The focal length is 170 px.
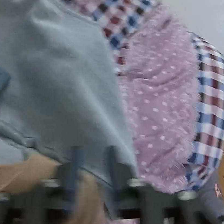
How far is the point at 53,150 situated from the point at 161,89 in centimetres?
29.0

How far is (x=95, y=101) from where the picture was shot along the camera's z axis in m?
0.200

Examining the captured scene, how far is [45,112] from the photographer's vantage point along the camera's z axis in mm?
184

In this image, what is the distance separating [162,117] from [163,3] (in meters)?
0.431

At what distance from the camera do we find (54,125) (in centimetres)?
18.5

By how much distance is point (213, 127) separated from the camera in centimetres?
34.4

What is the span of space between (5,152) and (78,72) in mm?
125

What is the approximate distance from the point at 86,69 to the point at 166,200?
0.179 meters

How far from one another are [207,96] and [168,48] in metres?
0.168

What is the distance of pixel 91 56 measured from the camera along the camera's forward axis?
0.723 feet

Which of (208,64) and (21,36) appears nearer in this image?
(21,36)

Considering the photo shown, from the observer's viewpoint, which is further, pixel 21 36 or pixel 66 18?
pixel 66 18

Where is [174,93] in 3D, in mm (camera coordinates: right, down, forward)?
(149, -42, 377)

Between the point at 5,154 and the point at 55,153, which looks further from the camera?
the point at 55,153

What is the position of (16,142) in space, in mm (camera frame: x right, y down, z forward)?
(-109, 36, 169)

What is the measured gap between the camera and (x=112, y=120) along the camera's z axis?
211 millimetres

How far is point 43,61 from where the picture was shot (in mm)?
185

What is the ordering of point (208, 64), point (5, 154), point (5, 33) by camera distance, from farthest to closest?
point (208, 64), point (5, 33), point (5, 154)

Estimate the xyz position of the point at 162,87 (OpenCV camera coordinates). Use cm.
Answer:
(12.3, -5.9, 38.6)

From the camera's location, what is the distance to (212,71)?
1.253 feet

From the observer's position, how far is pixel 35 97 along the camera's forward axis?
7.20 inches

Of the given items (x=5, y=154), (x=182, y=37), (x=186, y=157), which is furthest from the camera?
(x=182, y=37)

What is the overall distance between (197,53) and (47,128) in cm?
44.1
